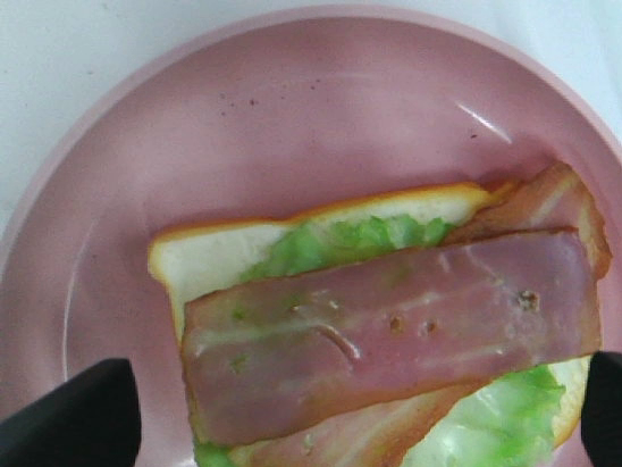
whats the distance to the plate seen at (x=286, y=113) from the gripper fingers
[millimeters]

92 millimetres

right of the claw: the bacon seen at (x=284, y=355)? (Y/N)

N

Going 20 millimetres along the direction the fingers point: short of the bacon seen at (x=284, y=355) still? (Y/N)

Y

